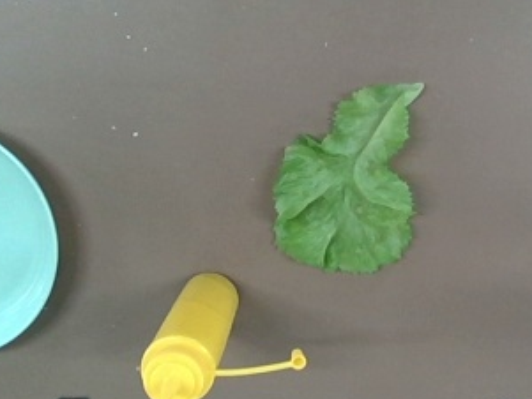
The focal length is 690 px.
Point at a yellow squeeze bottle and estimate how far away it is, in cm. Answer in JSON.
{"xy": [182, 357], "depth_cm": 42.7}
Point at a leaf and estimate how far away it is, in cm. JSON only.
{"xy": [343, 207], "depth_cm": 55.2}
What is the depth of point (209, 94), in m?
0.544
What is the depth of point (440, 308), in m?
0.575
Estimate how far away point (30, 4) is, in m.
0.532
